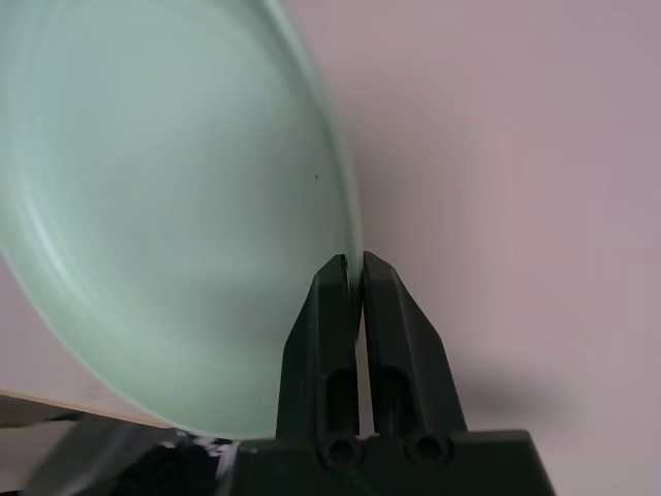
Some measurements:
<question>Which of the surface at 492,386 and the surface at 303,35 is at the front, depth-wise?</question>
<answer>surface at 492,386</answer>
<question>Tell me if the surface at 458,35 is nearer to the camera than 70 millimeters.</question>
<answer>no</answer>
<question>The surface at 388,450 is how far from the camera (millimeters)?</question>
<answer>61</answer>
